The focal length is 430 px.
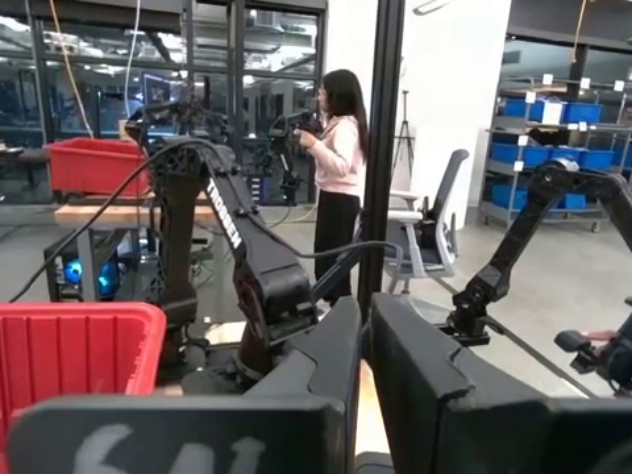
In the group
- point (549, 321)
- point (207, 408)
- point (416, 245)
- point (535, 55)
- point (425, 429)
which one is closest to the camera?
point (207, 408)

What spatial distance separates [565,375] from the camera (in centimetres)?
242.8

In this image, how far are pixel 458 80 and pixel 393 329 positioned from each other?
5.15 m

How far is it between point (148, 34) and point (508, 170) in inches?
169.75

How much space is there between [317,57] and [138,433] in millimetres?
5295

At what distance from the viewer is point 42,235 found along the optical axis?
13.382ft

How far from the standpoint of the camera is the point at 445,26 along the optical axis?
461.7cm

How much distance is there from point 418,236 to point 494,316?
1063 mm

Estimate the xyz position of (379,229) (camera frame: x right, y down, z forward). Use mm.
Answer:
(116, -13, 773)

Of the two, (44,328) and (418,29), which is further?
(418,29)

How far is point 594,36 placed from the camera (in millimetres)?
5164

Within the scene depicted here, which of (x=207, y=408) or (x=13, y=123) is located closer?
(x=207, y=408)

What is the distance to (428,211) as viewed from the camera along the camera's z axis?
2.67 m

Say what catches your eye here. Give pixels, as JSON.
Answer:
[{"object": "person", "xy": [339, 145]}]

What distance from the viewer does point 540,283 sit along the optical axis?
3824 mm

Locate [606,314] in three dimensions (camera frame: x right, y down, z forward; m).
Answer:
(2.300, 0.610, 3.274)

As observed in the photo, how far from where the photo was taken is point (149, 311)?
0.55 meters

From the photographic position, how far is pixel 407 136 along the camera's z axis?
4.99m
